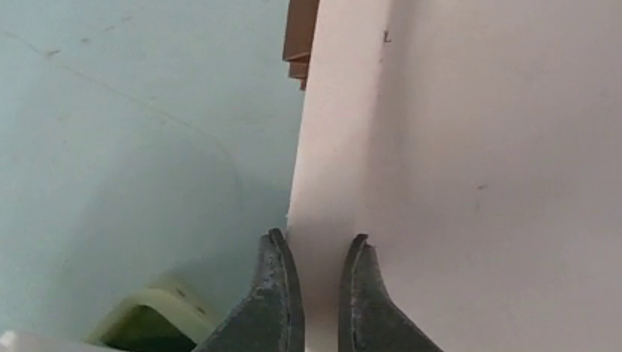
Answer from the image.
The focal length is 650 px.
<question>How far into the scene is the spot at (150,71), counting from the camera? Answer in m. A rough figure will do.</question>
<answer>0.38 meters</answer>
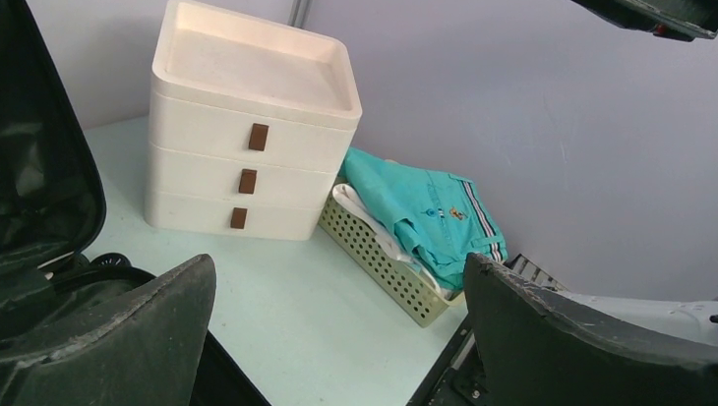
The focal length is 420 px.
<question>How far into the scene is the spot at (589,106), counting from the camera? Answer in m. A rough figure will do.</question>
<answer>0.76 meters</answer>
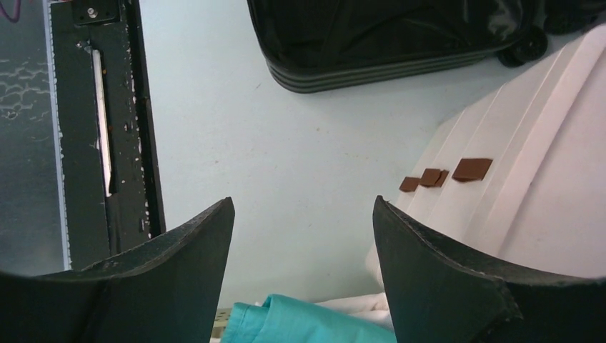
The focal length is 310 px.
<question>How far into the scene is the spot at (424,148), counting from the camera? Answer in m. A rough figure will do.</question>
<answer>0.47 meters</answer>
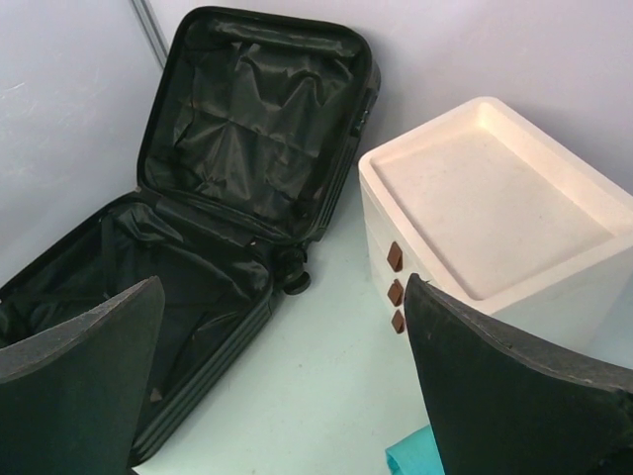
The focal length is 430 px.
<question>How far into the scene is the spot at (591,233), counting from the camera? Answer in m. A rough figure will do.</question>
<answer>0.44 meters</answer>
